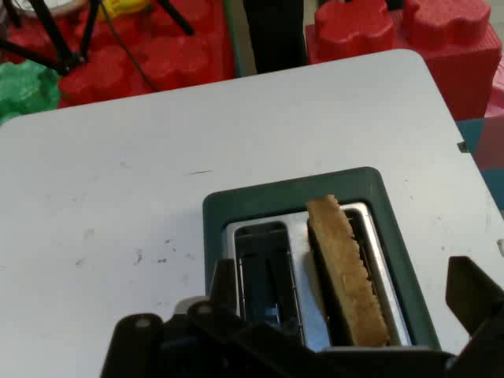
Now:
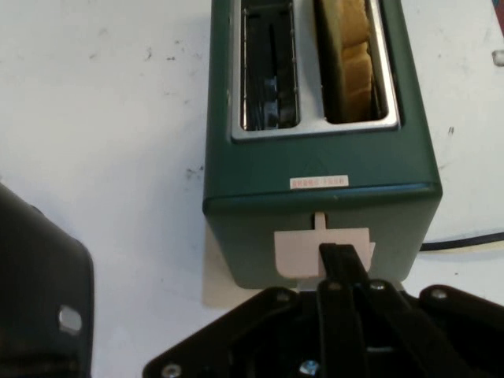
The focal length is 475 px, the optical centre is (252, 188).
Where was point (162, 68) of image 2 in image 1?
[153, 272]
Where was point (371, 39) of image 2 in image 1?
[385, 308]
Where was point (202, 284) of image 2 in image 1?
out of view
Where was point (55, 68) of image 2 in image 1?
[38, 278]
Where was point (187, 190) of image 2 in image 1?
out of view
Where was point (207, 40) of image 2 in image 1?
[199, 237]
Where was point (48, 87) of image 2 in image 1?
[30, 302]
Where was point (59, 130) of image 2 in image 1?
[41, 355]
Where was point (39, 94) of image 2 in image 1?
[21, 311]
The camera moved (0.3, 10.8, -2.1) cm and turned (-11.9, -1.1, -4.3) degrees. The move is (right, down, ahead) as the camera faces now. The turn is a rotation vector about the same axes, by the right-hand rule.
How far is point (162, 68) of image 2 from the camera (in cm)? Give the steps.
Same point in image 1: (153, 272)
Lens distortion: small
Corrected for the turn = (153, 272) rotated by (11.9, 1.1, 4.3) degrees = (162, 165)
Disparity in y = 165 - 68 = 97 px
Pixels from centre = 165 - 188 = -23 px
Depth = (focal length * move down - pixels from centre * move ahead) / disparity = (475 * 10.8 - (-23) * (-2.1)) / 97 = (5130 - 48.3) / 97 = 5081.7 / 97 = 52.4 cm
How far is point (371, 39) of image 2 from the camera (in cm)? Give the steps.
Same point in image 1: (385, 308)
Lens distortion: small
Corrected for the turn = (385, 308) rotated by (11.9, 1.1, 4.3) degrees = (385, 217)
Disparity in y = 217 - 39 = 178 px
Pixels from centre = 217 - 188 = 29 px
Depth = (focal length * move down - pixels from centre * move ahead) / disparity = (475 * 10.8 - 29 * (-2.1)) / 178 = (5130 - (-60.9)) / 178 = 5190.9 / 178 = 29.2 cm
